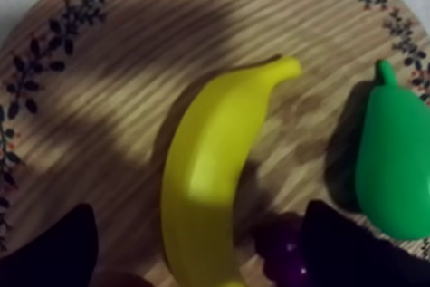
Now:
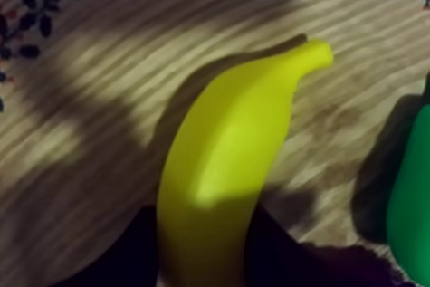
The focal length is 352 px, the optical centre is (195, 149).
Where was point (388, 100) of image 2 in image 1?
[344, 87]
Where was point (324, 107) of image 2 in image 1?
[289, 96]
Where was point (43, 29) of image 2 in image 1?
[67, 49]
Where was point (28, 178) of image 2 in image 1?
[56, 167]
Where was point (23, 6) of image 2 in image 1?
[51, 32]
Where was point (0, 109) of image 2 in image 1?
[34, 110]
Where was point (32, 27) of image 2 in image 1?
[58, 47]
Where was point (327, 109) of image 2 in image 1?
[291, 98]
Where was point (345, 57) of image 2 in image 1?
[302, 55]
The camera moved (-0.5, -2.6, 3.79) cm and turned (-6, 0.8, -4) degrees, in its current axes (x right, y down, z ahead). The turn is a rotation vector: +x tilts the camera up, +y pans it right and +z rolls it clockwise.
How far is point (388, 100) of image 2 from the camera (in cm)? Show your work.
Same point in image 1: (344, 87)
Lens distortion: too large to triangulate
Depth by eye ≈ 14.5 cm
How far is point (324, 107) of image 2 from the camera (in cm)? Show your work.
Same point in image 1: (289, 96)
Lens distortion: too large to triangulate
Depth by eye ≈ 14.4 cm
